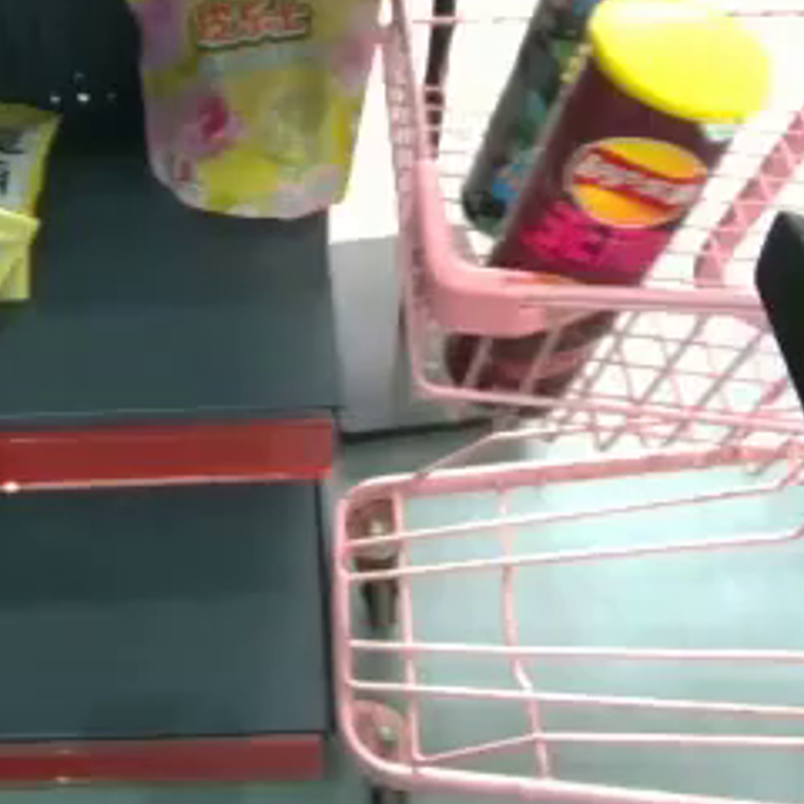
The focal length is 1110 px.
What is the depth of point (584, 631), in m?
1.106
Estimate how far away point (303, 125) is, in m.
0.736
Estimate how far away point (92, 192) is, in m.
0.793
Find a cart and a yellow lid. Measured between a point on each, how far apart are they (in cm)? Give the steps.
Cart: at (628, 484), depth ≈ 120.2 cm
Yellow lid: at (678, 51), depth ≈ 40.5 cm
Offset in the image plane ≈ 39.4 cm
Depth offset = 120.2 - 40.5 = 79.7 cm
Total distance = √(offset in the image plane² + depth offset²) = √(39.4² + 79.7²) = 88.9 cm
